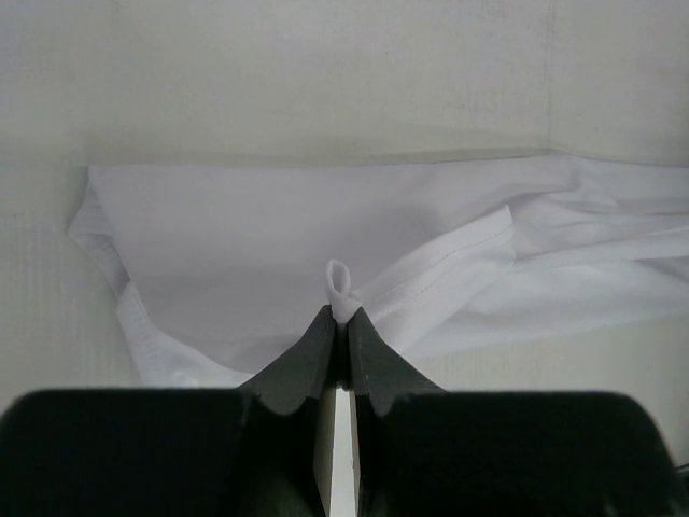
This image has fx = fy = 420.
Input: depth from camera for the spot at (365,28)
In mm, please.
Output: 284 millimeters.
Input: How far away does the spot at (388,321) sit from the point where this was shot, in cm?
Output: 30.1 centimeters.
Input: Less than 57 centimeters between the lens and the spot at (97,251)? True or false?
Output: True.
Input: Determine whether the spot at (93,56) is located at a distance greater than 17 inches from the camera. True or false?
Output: False.
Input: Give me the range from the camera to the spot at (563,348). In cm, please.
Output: 36.2 centimeters.
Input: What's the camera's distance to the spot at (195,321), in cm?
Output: 26.0 centimeters.
